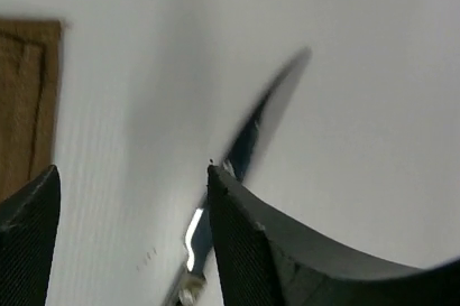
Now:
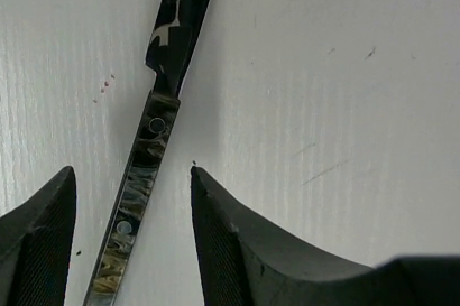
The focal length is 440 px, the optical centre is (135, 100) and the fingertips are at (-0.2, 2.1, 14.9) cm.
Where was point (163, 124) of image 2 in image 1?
[190, 296]
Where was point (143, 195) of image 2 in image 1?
out of view
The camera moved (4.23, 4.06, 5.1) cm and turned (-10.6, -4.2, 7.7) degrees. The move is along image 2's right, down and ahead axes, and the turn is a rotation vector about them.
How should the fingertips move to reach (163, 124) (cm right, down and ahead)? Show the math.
Match in image 1: (190, 296)
Lens distortion: small
With the camera's turn undone = (190, 296) rotated by (10.6, 4.2, -7.7) degrees = (238, 196)
Parallax in x = 238 - 163 = 75 px
Pixels from centre = 238 - 135 = 103 px
Depth = (focal length * move right - pixels from centre * move ahead) / parallax = (440 * 4.23 - 103 * 5.1) / 75 = (1861.2 - 525.3) / 75 = 1335.9 / 75 = 17.8 cm
Right of the camera = (x - centre x) * depth / focal length = (163 - 135) * 17.8 / 440 = 1.1 cm
Down from the camera = (y - centre y) * depth / focal length = (124 - 100) * 17.8 / 440 = 1.0 cm
From the fingertips = (right, down, depth) - fingertips = (1.1, 1.0, 17.8) - (-0.2, 2.1, 14.9) = (1.3, -1.1, 2.9) cm
Would closing now pinch that exact spot? no
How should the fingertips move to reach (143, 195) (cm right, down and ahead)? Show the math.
Match in image 1: out of view, so can't triangulate
Depth ~ 18.6 cm
Right of the camera = (x - centre x) * depth / focal length = (143 - 135) * 18.6 / 440 = 0.3 cm
Down from the camera = (y - centre y) * depth / focal length = (195 - 100) * 18.6 / 440 = 4.0 cm
From the fingertips = (right, down, depth) - fingertips = (0.3, 4.0, 18.6) - (-0.2, 2.1, 14.9) = (0.5, 1.9, 3.7) cm
Would closing now pinch that exact spot? no
